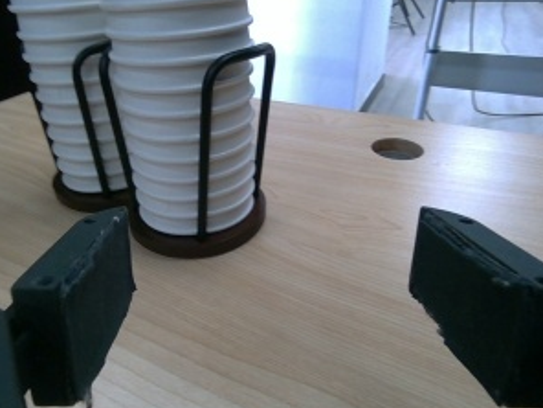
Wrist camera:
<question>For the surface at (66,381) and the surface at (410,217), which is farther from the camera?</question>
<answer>surface at (410,217)</answer>
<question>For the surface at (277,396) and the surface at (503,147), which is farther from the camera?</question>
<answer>surface at (503,147)</answer>
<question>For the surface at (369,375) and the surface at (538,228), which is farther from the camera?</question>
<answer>surface at (538,228)</answer>
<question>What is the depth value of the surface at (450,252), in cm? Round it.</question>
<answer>8</answer>
